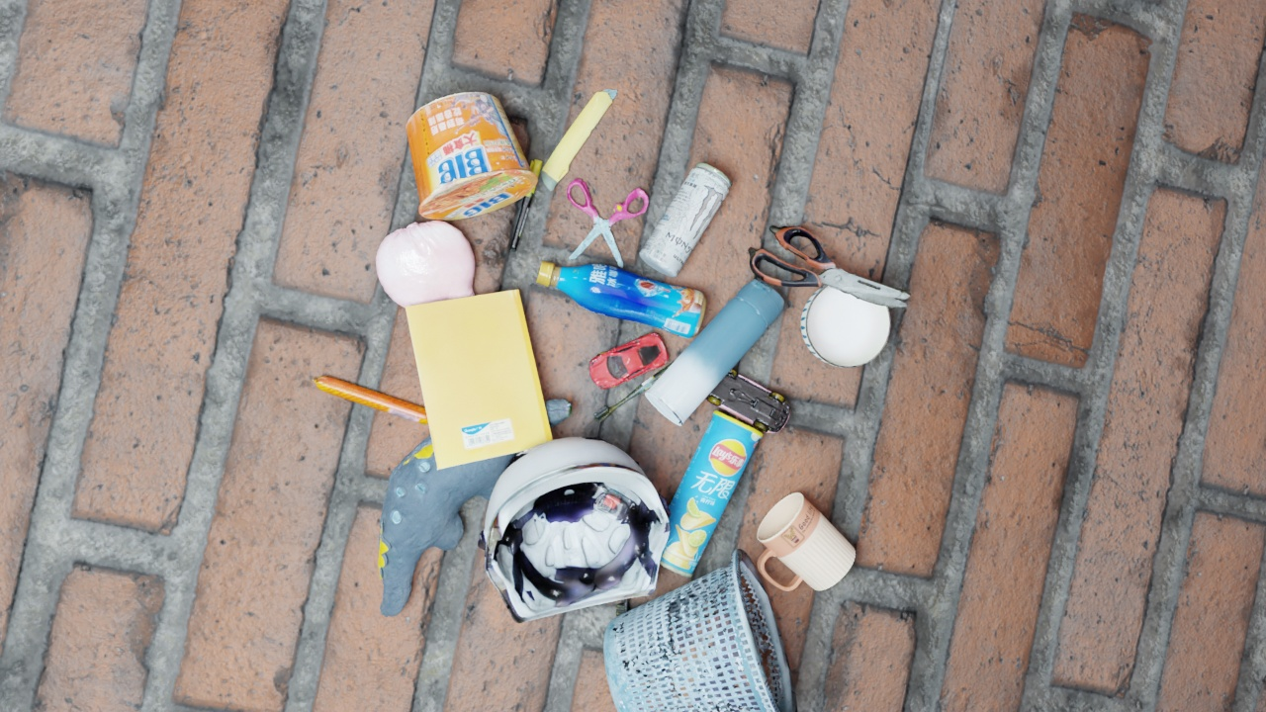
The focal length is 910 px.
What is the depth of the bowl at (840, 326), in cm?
121.5
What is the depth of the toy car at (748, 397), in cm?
121.6
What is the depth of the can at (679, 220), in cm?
118.9
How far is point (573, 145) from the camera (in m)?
1.180
